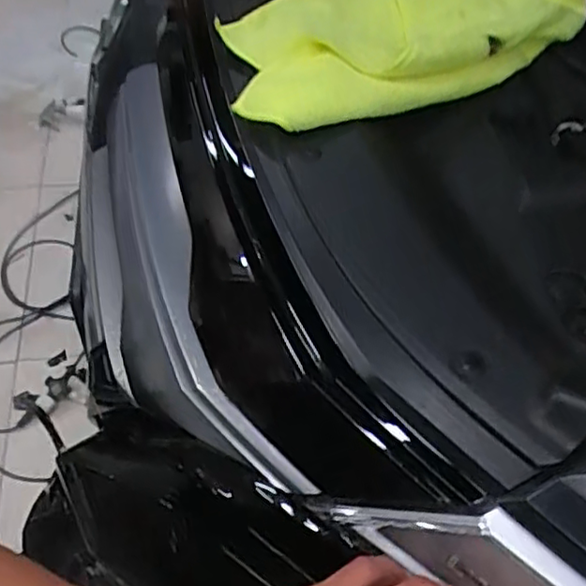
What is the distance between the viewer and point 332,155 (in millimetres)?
471

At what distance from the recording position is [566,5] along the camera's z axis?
0.592m

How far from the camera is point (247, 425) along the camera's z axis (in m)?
0.410

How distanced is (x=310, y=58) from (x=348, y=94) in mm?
45

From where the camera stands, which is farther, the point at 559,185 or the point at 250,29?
the point at 250,29

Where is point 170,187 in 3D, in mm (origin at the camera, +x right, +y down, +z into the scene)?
(-182, -156, 949)

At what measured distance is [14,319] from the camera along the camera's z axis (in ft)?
5.667

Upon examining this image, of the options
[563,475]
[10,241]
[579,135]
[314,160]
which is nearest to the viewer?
[563,475]

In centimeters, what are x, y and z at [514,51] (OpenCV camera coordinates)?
(18.9, -20.6, 53.8)

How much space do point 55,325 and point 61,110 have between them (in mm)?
1096

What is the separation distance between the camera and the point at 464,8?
0.572 metres

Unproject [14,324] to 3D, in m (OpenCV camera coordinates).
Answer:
(-0.739, 0.084, 1.715)

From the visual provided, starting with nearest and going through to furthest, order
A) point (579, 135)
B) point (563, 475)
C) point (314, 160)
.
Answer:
point (563, 475) < point (314, 160) < point (579, 135)

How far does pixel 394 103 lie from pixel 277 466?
0.297 meters

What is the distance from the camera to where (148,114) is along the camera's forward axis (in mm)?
751

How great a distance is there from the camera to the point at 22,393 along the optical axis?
1588 millimetres

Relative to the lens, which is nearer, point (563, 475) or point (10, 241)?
point (563, 475)

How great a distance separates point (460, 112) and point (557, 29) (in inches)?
5.10

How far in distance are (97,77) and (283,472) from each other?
53.1 cm

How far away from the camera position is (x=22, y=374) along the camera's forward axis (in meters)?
1.634

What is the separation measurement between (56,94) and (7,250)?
3.160 ft

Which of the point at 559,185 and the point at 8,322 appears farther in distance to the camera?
the point at 8,322

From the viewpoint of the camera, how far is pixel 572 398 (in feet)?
1.057
